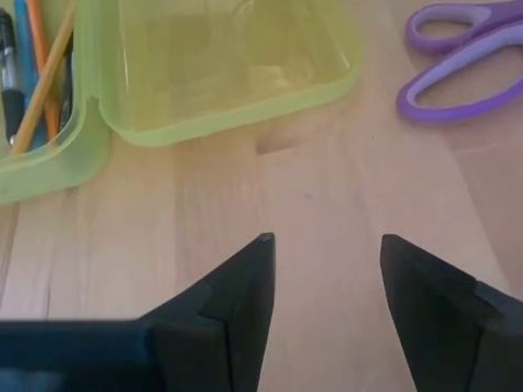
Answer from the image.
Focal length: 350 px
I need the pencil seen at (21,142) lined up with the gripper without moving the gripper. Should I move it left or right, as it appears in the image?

Right

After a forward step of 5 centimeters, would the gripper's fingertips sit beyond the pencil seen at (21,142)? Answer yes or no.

No

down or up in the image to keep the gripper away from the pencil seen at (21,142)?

Down

